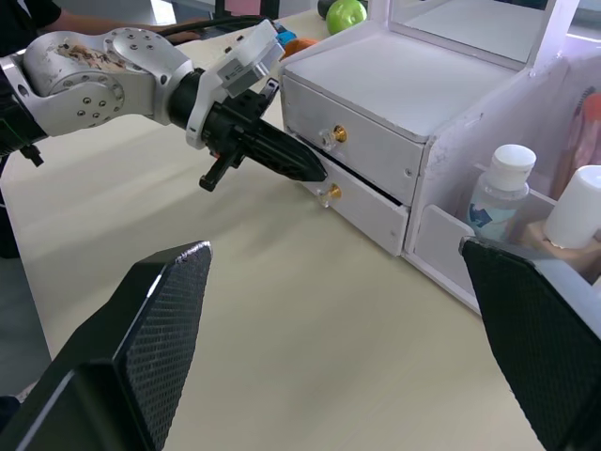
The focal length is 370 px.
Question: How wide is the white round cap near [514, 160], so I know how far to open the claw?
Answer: roughly 0.024 meters

